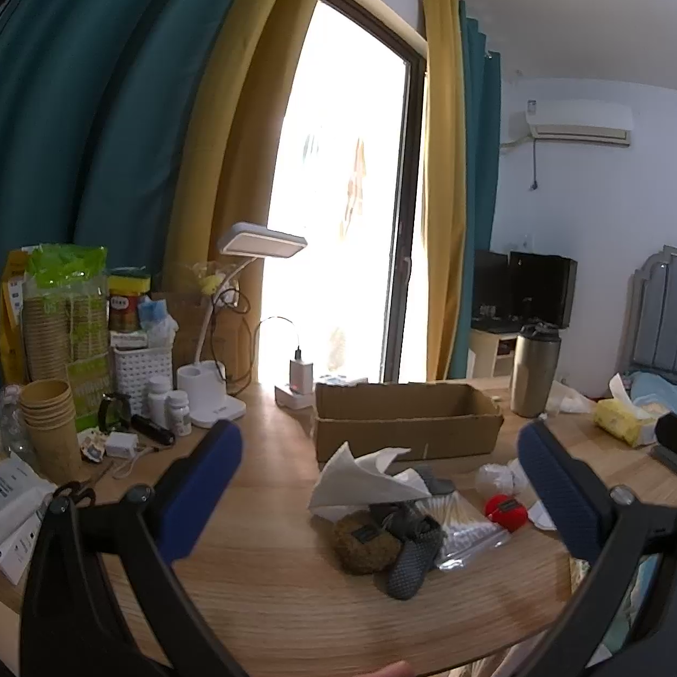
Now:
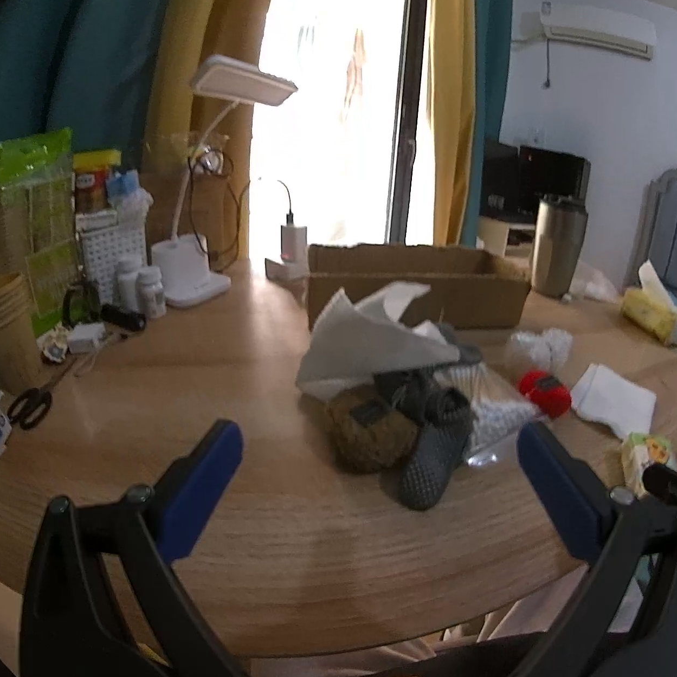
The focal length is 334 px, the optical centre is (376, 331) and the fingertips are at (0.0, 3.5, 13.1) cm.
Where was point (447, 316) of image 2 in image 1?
[430, 450]
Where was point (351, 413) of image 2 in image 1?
[352, 534]
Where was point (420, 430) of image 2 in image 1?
[402, 545]
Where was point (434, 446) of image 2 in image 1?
[413, 557]
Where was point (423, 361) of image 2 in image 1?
[405, 498]
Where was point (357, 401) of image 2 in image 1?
[357, 526]
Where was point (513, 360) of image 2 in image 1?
[482, 486]
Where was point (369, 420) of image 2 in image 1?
[365, 539]
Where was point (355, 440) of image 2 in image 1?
[355, 553]
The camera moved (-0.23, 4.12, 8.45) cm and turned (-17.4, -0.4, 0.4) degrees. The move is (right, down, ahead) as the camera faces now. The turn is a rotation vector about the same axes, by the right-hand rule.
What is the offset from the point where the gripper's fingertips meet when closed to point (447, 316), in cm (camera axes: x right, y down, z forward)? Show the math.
Same point in image 1: (430, 450)
Lens distortion: too large to triangulate
Depth by eye ≈ 36.7 cm
Right of the camera = (x - centre x) × depth / focal length = (447 - 376) × 36.7 / 334 = 7.8 cm
Down from the camera = (y - centre y) × depth / focal length = (316 - 331) × 36.7 / 334 = -1.6 cm
From the fingertips = (right, down, depth) - fingertips = (7.8, -1.6, 36.7) - (0.0, 3.5, 13.1) = (7.8, -5.1, 23.6) cm
Is that point where the fingertips would close? no
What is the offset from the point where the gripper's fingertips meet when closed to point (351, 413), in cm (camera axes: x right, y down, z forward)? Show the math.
Same point in image 1: (352, 534)
Lens distortion: too large to triangulate
Depth by eye ≈ 20.6 cm
Right of the camera ≈ -1.6 cm
Down from the camera ≈ 5.2 cm
From the fingertips = (right, down, depth) - fingertips = (-1.6, 5.2, 20.6) - (0.0, 3.5, 13.1) = (-1.6, 1.7, 7.5) cm
Is that point where the fingertips would close? no
